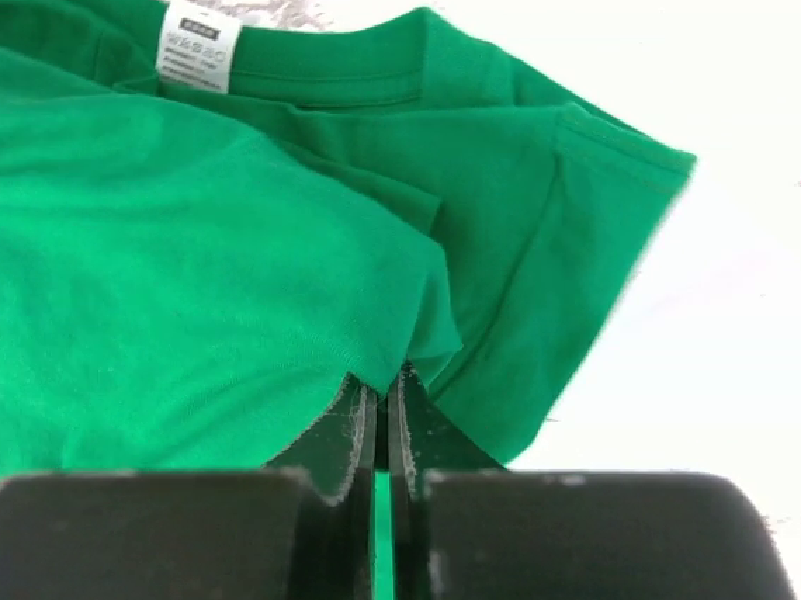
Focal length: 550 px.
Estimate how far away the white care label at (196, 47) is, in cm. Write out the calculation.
True span ≈ 2.8 cm
Edge pixels: (188, 86), (205, 10)
Apparent span = √((205 - 188)² + (86 - 10)²) = 78 px
Distance = focal length · true span / apparent span = 550 · 2.8 / 78 = 19.7 cm
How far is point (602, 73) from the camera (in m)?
0.178
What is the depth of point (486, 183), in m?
0.181
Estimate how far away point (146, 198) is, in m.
0.162
